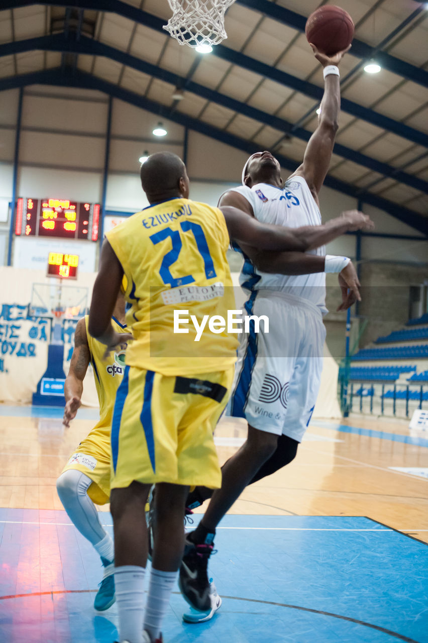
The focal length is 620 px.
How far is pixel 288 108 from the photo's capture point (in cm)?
1750

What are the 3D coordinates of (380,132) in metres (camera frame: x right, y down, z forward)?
(4.48, -5.07, 16.69)

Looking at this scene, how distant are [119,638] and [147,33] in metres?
17.2

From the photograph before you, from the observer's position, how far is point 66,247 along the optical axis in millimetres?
18734

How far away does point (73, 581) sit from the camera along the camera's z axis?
2.63 m

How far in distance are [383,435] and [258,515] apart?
7.61 meters

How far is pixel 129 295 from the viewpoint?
191 cm

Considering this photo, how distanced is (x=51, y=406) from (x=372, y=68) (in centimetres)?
1020

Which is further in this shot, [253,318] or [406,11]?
[406,11]

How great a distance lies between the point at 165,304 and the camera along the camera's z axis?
1.85m

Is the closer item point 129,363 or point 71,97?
point 129,363

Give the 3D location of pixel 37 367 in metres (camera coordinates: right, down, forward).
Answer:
(-4.10, 1.07, 14.39)

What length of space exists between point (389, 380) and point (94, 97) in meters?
12.6

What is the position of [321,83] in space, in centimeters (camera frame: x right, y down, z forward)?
(269, -594, 1548)

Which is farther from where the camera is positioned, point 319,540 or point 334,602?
point 319,540

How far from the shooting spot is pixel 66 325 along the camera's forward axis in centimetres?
1458

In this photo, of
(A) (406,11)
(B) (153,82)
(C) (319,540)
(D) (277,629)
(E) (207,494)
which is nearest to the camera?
(D) (277,629)

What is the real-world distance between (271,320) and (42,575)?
1.48m

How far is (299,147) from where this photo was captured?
761 inches

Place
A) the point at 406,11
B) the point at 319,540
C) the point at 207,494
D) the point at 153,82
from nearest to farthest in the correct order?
the point at 207,494 < the point at 319,540 < the point at 406,11 < the point at 153,82

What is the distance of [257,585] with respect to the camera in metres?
2.68

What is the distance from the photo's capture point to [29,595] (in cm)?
242

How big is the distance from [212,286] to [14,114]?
766 inches
